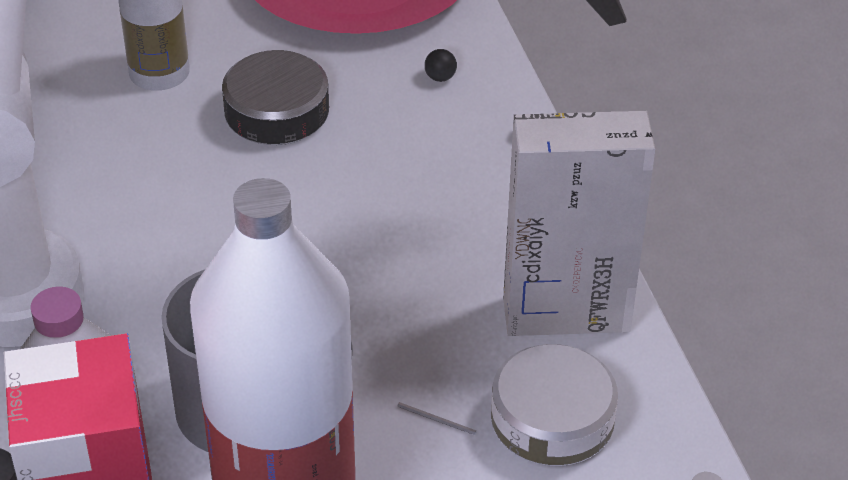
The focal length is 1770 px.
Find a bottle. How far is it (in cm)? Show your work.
Position in the image: (274, 349)
Endpoints: (193, 332), (350, 327)
Apparent span = √((350 - 193)² + (332 - 327)²) = 157 px
Real span ≈ 8.6 cm
Distance = focal length · real span / apparent span = 1770 · 8.6 / 157 = 97.0 cm
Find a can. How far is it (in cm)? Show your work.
Position in the image: (554, 404)
Endpoints: (491, 405), (616, 405)
Apparent span = 616 - 491 = 125 px
Real span ≈ 8.4 cm
Distance = focal length · real span / apparent span = 1770 · 8.4 / 125 = 118.9 cm
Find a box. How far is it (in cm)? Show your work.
Position in the image: (576, 221)
Endpoints: (508, 219), (644, 227)
Apparent span = √((644 - 508)² + (227 - 219)²) = 136 px
Real span ≈ 9.2 cm
Distance = focal length · real span / apparent span = 1770 · 9.2 / 136 = 119.7 cm
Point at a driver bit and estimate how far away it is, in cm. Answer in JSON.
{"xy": [437, 418], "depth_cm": 121.4}
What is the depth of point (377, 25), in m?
1.498
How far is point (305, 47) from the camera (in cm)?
150.1
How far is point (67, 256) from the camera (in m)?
1.276
